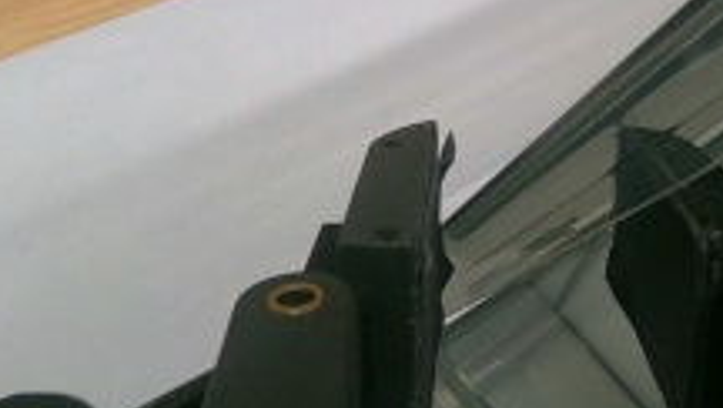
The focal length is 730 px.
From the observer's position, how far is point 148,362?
0.174 metres

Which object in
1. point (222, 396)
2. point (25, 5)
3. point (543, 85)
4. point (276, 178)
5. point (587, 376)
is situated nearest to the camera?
point (222, 396)

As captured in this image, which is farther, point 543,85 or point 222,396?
point 543,85

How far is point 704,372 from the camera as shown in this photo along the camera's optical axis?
0.237 ft

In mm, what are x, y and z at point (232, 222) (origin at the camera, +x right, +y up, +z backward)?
(-33, -5, -196)

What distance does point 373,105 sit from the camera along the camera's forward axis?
0.728 feet

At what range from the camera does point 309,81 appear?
0.225 meters

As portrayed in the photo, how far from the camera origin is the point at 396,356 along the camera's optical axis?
7.9cm

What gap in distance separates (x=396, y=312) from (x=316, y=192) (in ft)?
0.419

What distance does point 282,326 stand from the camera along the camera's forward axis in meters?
0.070

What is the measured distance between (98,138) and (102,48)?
0.034 meters

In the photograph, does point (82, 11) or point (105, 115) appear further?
point (82, 11)

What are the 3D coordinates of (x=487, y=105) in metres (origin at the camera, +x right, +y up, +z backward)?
(0.040, 0.031, -0.225)

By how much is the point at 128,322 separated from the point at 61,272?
22 mm

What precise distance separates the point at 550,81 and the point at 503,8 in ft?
0.120

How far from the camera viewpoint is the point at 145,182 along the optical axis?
20.1 cm

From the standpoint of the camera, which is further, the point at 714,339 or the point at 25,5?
the point at 25,5

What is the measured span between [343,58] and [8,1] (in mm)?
122

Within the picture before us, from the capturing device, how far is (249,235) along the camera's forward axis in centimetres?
19.4

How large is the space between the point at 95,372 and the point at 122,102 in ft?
0.263

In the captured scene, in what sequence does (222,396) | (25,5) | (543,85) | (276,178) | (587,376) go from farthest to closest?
(25,5), (543,85), (276,178), (587,376), (222,396)

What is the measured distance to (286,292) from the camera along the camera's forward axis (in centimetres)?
7.4

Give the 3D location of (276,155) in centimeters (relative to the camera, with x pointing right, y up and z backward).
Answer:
(-2.3, 1.4, -20.9)
